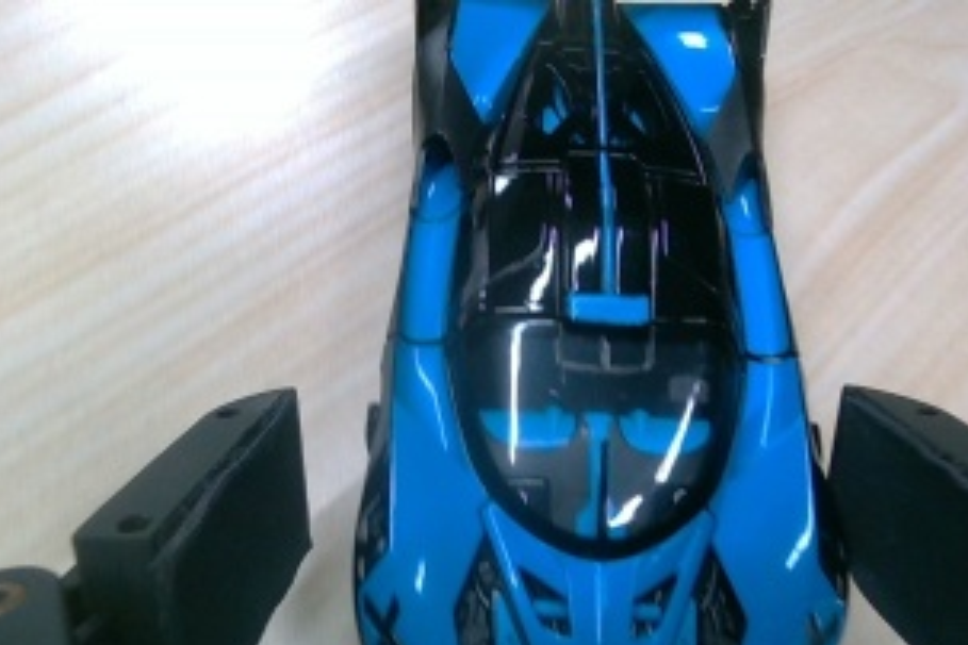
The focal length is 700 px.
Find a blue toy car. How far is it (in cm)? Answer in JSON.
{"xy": [599, 569], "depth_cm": 8.4}
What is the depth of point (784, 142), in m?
0.160
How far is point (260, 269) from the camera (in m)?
0.138
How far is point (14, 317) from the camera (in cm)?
13.1
